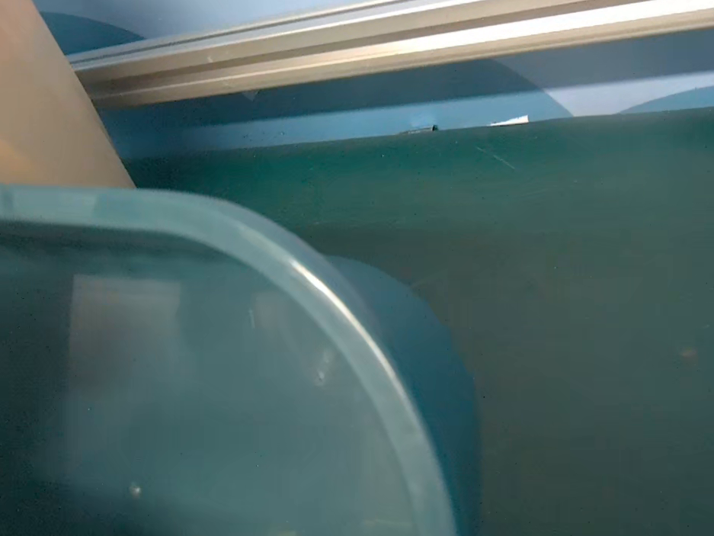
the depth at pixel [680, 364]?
Looks like 18.9 cm.

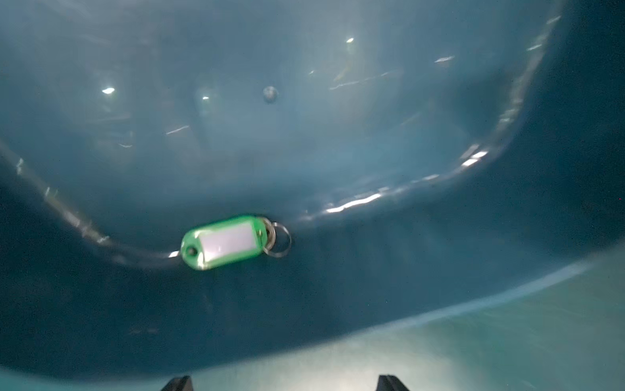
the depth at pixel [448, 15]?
Looks like 12.1 cm.

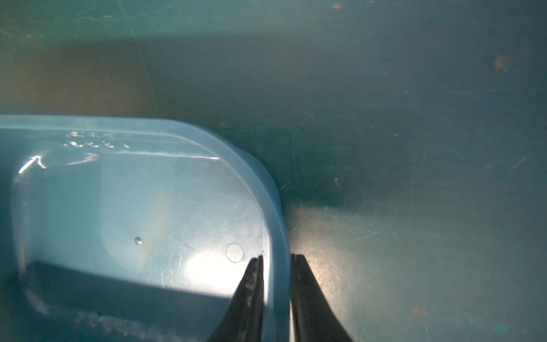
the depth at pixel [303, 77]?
Looks like 12.3 cm.

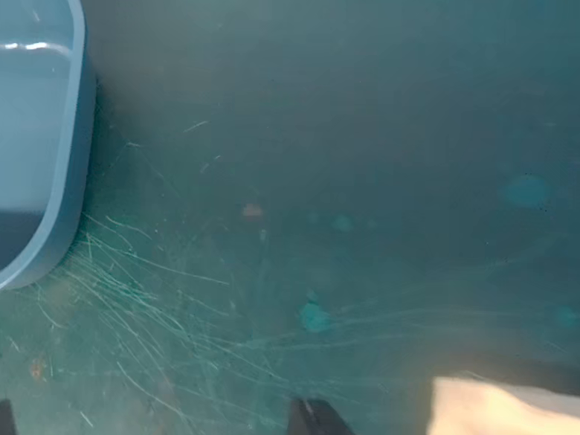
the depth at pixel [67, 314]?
Looks like 25.2 cm.

